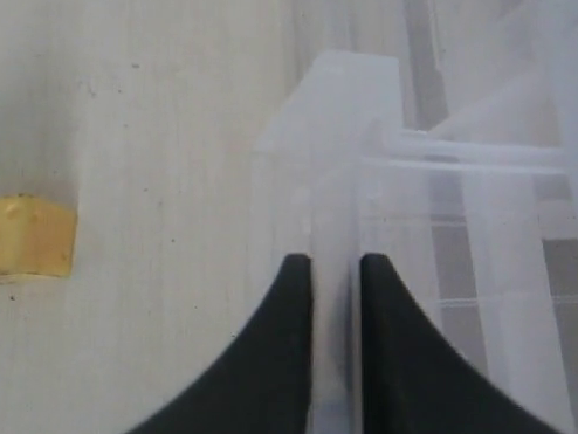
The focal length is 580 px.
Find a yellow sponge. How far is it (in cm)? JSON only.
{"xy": [21, 235], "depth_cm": 24.9}
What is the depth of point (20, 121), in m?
0.304
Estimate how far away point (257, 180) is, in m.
0.339
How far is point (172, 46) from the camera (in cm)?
34.5
